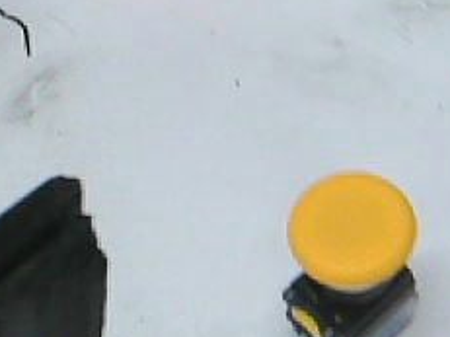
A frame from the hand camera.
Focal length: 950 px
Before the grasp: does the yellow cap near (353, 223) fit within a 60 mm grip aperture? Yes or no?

yes

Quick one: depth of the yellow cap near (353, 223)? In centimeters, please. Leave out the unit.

28.0

